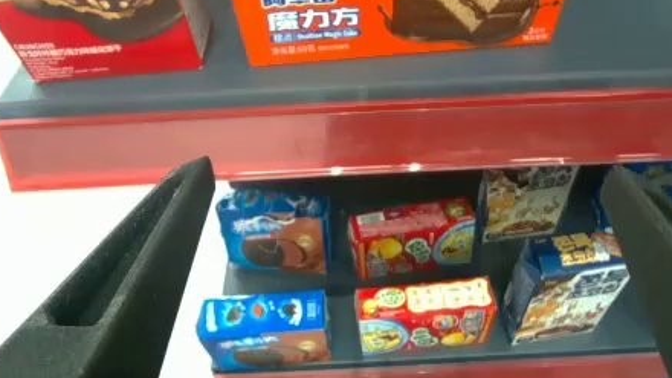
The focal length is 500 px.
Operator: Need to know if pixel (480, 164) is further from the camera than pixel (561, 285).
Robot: No.
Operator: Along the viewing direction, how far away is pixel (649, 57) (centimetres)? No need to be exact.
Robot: 26 cm.
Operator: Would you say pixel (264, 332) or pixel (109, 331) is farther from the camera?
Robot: Pixel (264, 332).
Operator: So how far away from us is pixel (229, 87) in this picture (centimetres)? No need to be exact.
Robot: 27 cm.
